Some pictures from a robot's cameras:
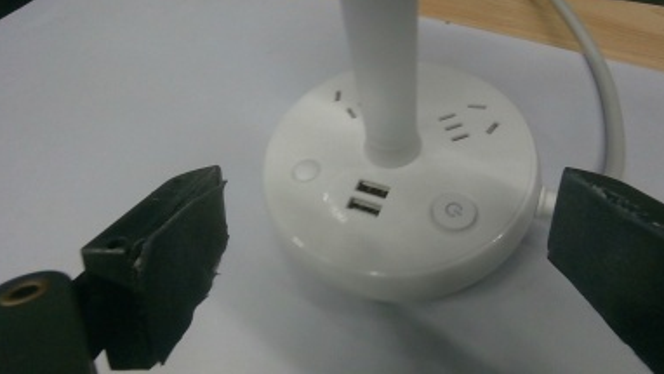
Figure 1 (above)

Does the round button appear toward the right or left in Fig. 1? right
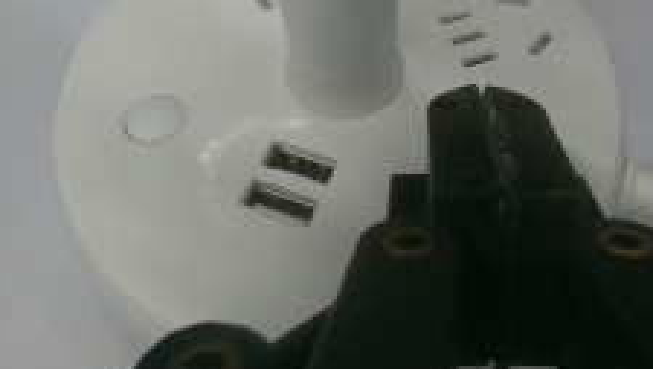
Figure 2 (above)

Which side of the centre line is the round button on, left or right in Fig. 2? left
